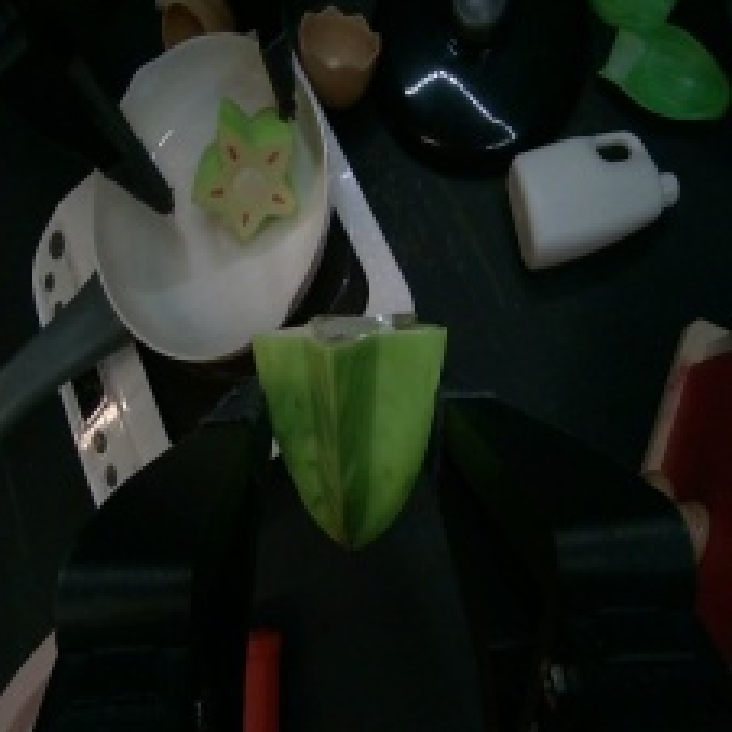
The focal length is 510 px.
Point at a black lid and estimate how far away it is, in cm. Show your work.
Position in the image: (471, 82)
Endpoints: (383, 46), (587, 46)
Apparent size = 587 - 383 = 204 px
Physical size ≈ 10.0 cm
Distance from the camera = focal length × physical size / apparent size = 510 × 10.0 / 204 = 25.0 cm
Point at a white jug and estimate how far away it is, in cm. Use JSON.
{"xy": [587, 195], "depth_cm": 22.4}
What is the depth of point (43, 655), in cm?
25.2
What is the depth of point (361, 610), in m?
0.240
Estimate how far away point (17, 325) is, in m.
0.309
